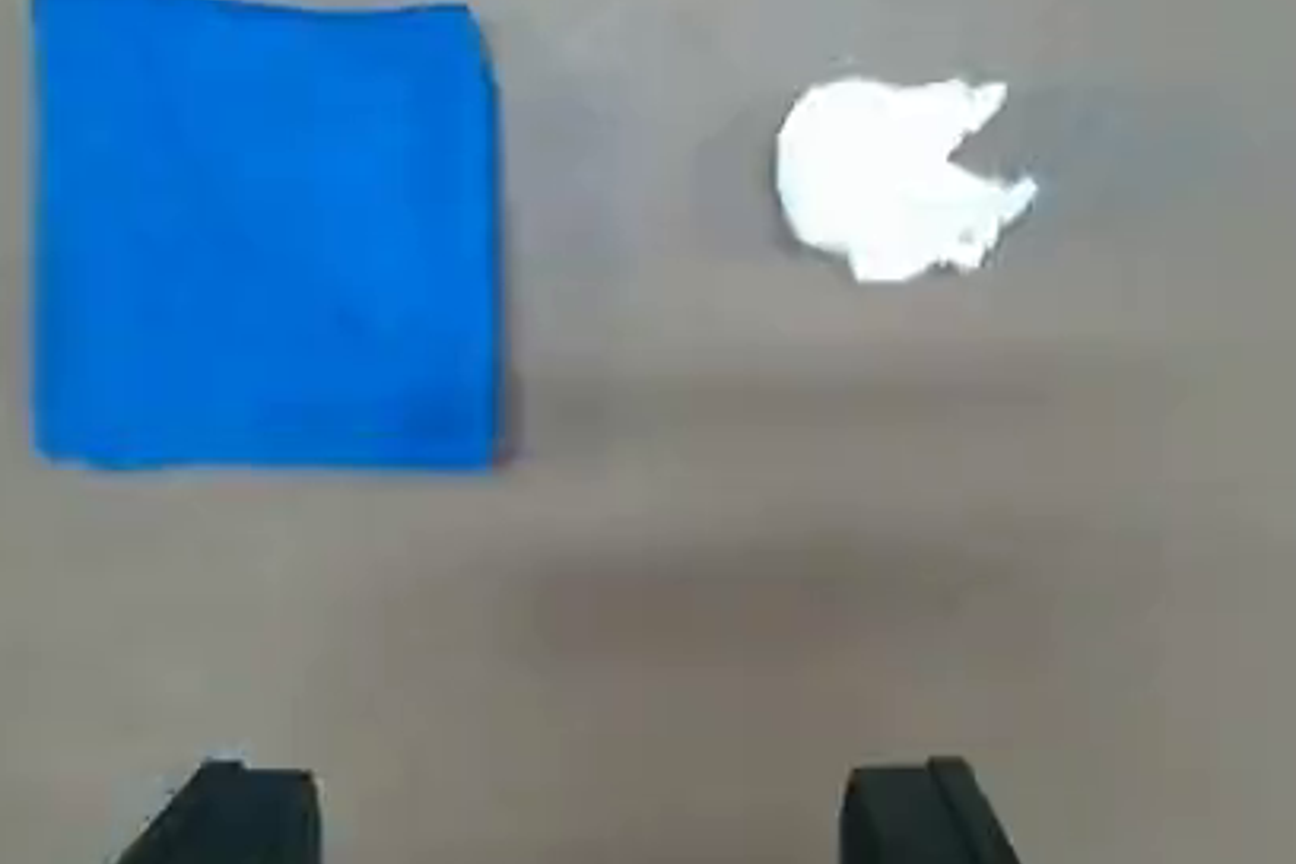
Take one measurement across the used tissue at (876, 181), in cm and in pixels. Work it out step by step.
Physical span ≈ 10.6 cm
Edges: (776, 181), (1030, 181)
Apparent span = 1030 - 776 = 254 px
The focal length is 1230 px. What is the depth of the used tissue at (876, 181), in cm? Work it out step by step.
Distance = focal length * physical span / apparent span = 1230 * 10.6 / 254 = 51.3 cm
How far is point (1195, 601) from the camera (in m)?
0.534
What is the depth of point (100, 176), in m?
0.472
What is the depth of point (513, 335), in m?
0.514
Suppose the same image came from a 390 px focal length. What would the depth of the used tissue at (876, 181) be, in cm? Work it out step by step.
Distance = focal length * physical span / apparent span = 390 * 10.6 / 254 = 16.3 cm
